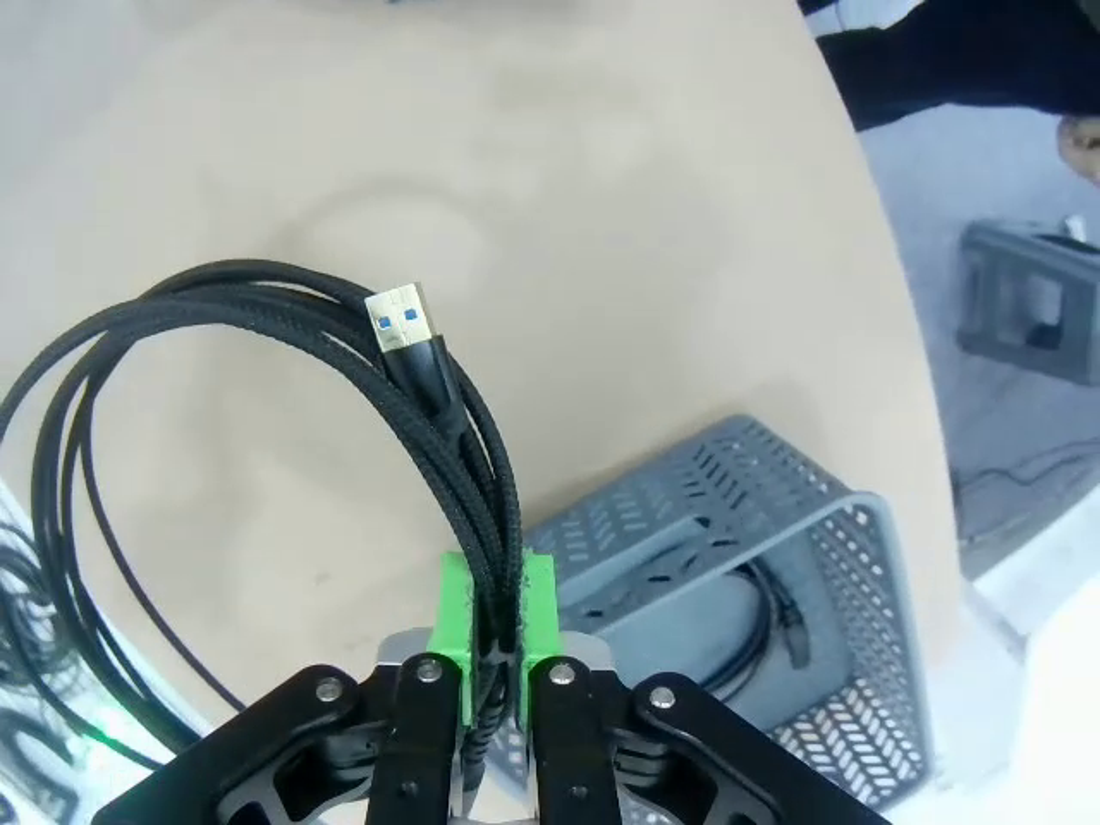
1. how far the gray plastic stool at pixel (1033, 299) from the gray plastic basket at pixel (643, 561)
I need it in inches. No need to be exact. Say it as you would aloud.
fifty-nine inches
